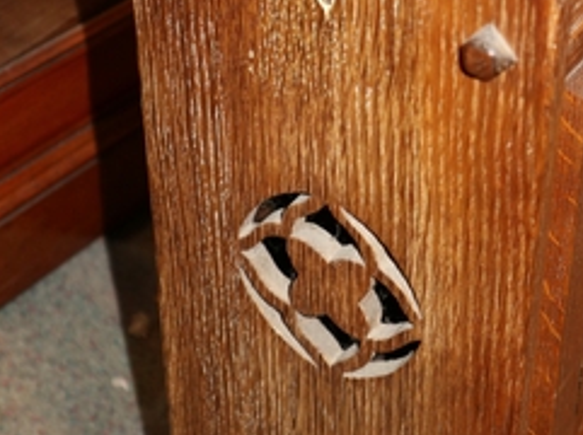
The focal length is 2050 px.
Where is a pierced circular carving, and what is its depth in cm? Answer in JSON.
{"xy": [327, 286], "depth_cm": 91.6}
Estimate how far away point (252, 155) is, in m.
0.91
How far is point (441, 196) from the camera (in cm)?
86.3
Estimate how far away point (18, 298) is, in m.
1.36
